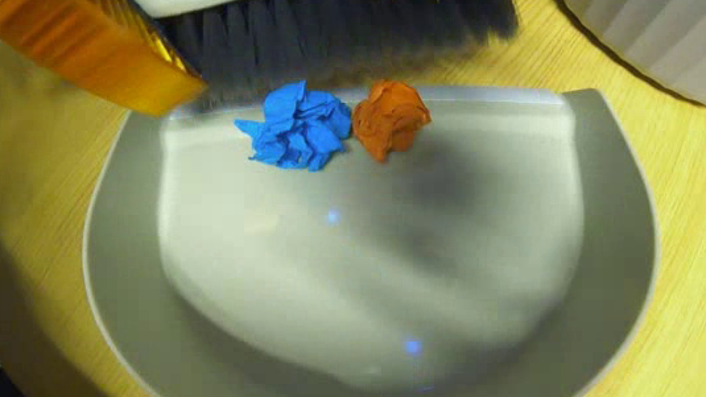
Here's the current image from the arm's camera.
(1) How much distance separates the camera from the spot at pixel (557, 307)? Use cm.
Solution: 14.5 centimeters.
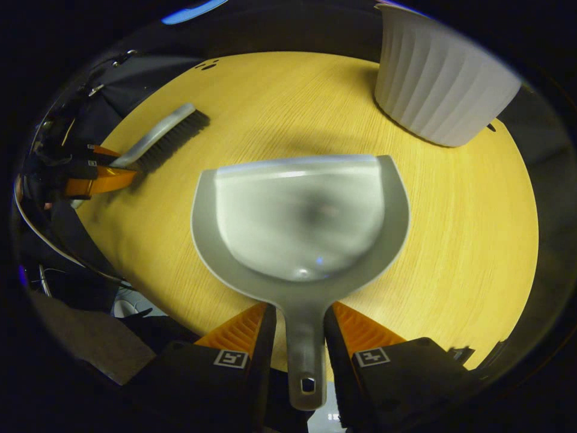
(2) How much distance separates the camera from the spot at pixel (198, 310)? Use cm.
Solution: 20.0 centimeters.
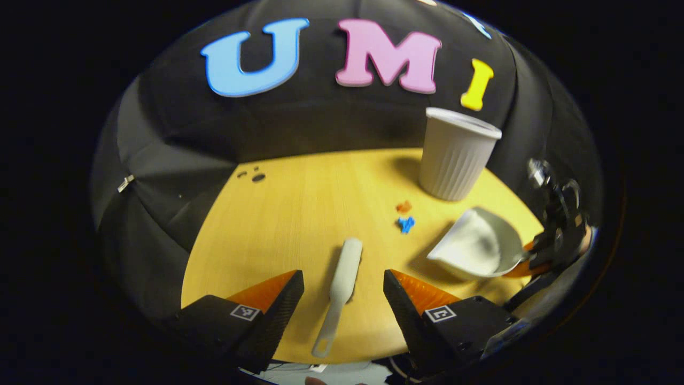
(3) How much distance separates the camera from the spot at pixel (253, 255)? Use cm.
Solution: 30.7 centimeters.
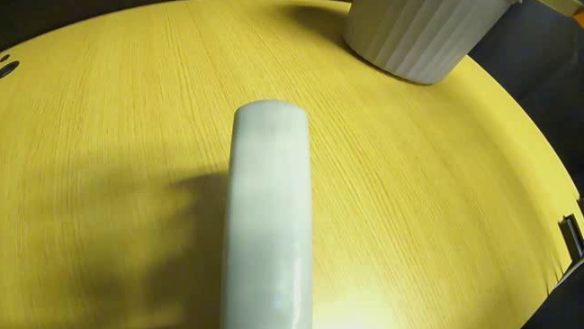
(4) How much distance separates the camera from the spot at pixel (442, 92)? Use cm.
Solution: 31.2 centimeters.
